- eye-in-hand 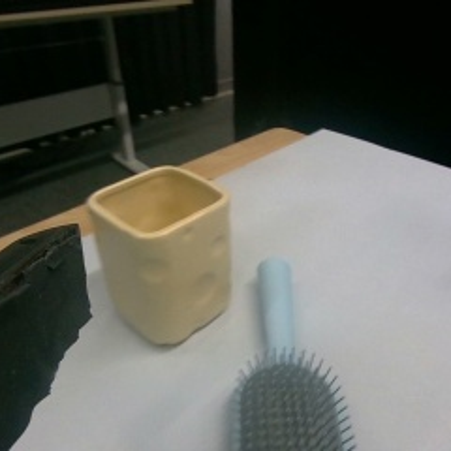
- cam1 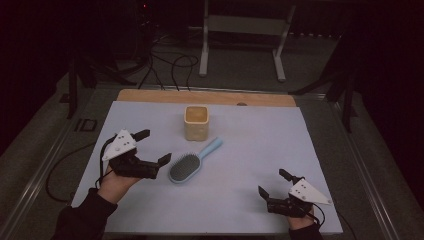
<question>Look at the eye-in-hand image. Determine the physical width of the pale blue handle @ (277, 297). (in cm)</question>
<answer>2.5 cm</answer>
